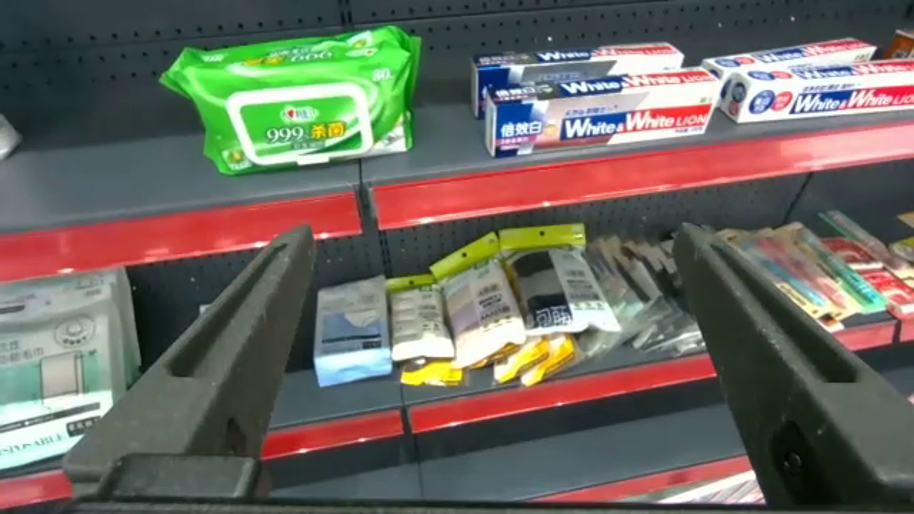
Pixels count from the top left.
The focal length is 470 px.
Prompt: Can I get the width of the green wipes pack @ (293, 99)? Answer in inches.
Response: 4.2 inches

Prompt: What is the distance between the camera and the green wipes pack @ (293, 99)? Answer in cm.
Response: 38.5 centimeters

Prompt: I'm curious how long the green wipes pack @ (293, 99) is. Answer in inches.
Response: 7.1 inches

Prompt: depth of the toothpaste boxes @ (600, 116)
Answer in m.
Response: 0.429 meters

